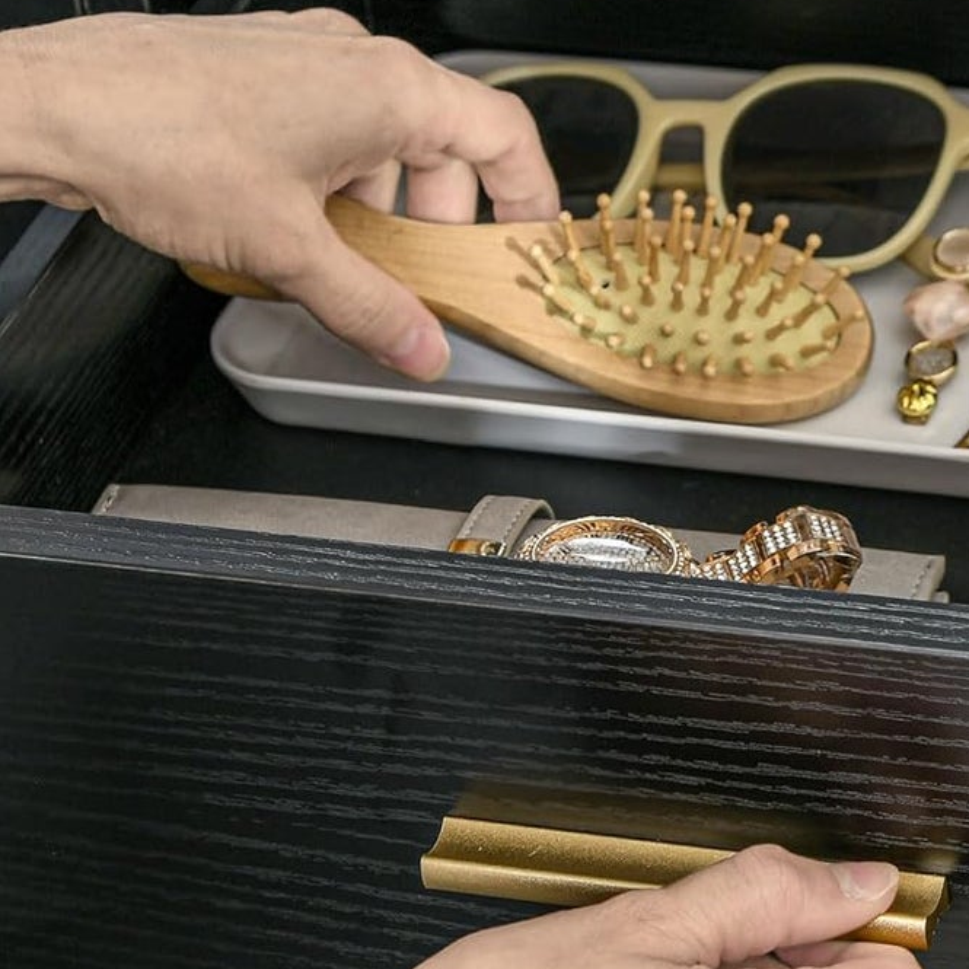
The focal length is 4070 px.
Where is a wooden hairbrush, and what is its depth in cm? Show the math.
Pixel: (633, 305)
Endpoints: (185, 267), (867, 343)
Size in pixels = √((867 - 185)² + (343 - 267)²) = 686 px
True size ≈ 16.7 cm
Distance = focal length × true size / size in pixels = 4070 × 16.7 / 686 = 99.1 cm
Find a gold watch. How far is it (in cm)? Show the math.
Pixel: (749, 560)
Endpoints: (522, 548), (858, 555)
Size in pixels = √((858 - 522)² + (555 - 548)²) = 336 px
True size ≈ 7.8 cm
Distance = focal length × true size / size in pixels = 4070 × 7.8 / 336 = 94.5 cm
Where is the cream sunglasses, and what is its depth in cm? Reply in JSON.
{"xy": [765, 147], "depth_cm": 104.8}
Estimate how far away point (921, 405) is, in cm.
99.0
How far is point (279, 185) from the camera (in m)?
0.939
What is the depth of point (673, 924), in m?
0.840
